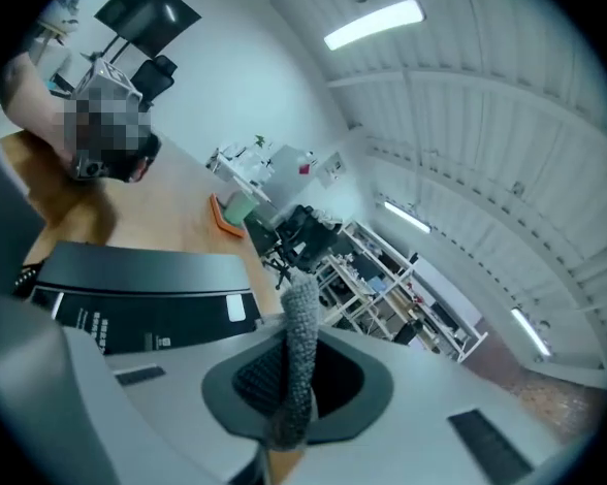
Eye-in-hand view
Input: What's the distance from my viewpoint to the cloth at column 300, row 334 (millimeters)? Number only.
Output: 83
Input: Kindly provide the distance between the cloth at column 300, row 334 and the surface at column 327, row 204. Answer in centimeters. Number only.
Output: 342.5
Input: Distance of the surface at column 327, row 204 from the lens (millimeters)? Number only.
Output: 3350
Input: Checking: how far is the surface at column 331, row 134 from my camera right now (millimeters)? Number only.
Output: 2420
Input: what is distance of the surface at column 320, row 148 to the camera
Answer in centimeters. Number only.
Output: 249.2
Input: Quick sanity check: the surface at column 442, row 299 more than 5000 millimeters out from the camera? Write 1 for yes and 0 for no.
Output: 0
